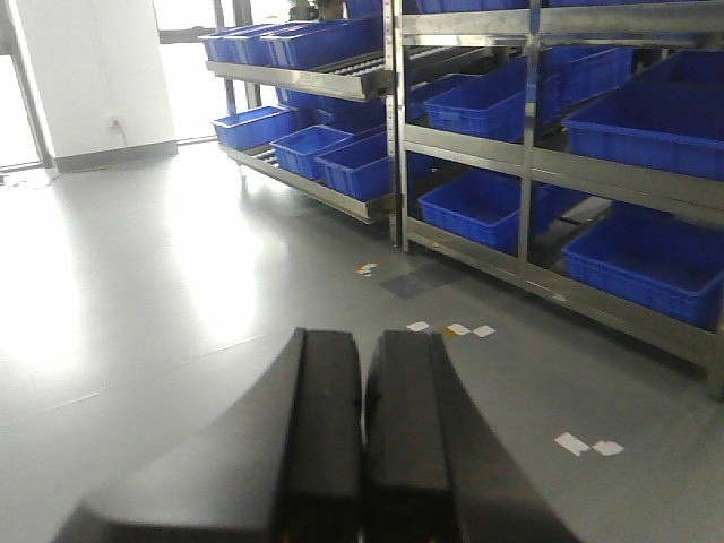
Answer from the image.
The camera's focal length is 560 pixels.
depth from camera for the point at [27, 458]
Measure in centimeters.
139.1 cm
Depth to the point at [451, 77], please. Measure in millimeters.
2328 mm
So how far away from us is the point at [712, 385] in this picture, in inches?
56.0 in
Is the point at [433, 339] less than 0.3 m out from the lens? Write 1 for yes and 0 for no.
1
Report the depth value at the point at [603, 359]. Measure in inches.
63.6 in
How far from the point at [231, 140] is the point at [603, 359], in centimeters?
254.1 cm
